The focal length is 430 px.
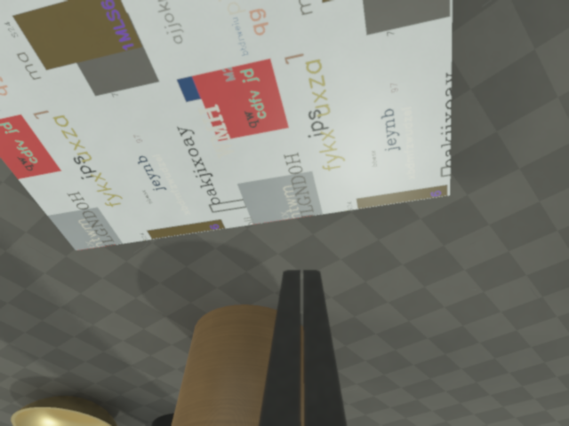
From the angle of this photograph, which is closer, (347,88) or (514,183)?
(347,88)

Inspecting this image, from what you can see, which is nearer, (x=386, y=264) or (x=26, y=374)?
(x=386, y=264)

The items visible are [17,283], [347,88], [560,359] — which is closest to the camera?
[347,88]

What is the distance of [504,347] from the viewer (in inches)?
12.34

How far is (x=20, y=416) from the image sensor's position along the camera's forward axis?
397 mm

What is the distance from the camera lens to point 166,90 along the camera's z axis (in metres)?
0.167

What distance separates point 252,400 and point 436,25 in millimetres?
211

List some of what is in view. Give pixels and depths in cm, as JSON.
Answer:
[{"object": "book", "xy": [221, 110], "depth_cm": 17.2}, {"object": "mug", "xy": [228, 367], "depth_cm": 25.9}]

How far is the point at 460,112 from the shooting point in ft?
0.628

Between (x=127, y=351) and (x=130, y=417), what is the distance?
12.9 centimetres

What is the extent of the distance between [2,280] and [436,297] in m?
0.290

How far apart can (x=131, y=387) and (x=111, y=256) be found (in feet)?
0.583

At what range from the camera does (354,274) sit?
10.54 inches

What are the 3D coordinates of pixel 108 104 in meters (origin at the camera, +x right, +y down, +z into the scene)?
(-0.071, -0.044, 0.172)

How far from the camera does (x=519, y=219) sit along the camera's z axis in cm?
23.1

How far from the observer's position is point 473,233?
24.0 cm

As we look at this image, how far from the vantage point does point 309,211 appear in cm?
20.5

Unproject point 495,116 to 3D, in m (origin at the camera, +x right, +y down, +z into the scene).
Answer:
(0.095, -0.043, 0.192)
